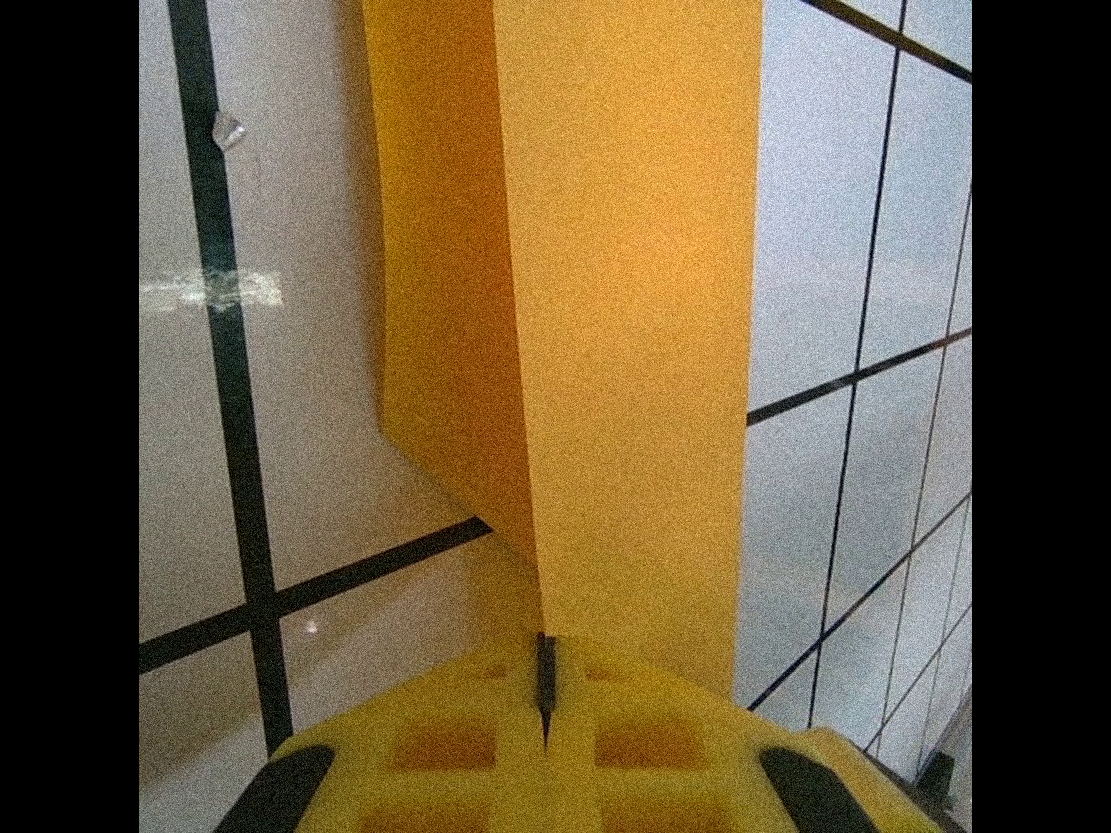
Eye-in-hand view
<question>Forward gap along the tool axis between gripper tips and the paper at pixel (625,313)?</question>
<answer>3.5 cm</answer>
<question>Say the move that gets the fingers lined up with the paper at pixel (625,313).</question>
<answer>Right: 1.2 cm, up: 4.0 cm</answer>
